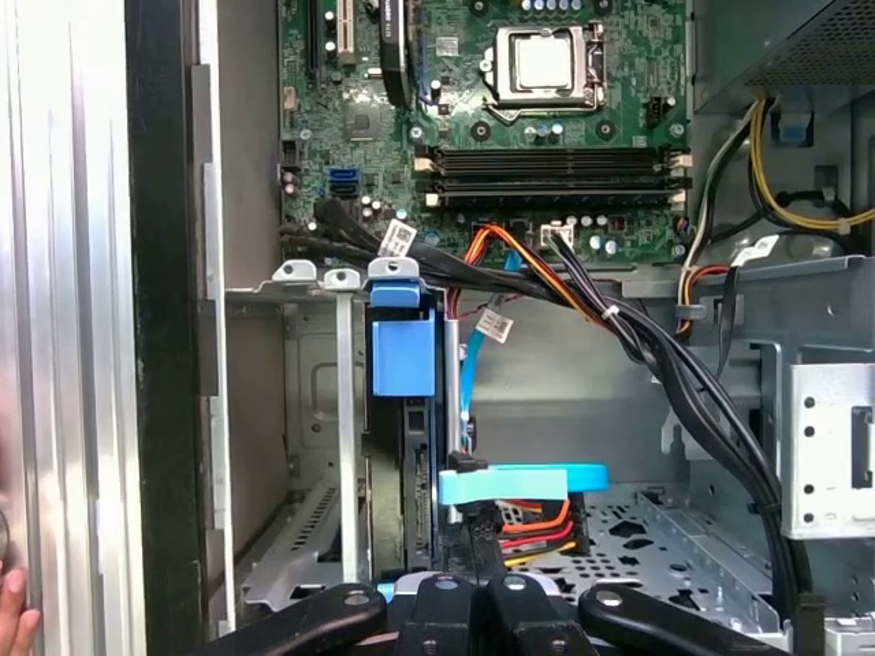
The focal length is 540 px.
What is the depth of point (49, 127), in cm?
34.1
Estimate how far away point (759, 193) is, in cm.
29.9
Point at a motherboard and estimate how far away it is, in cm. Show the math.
Position in the image: (451, 116)
Edge pixels: (282, 132), (687, 132)
Span in pixels = 687 - 282 = 405 px
True span: about 24.4 cm
Depth = focal length * true span / span in pixels = 540 * 24.4 / 405 = 32.5 cm
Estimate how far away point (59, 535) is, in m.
0.35
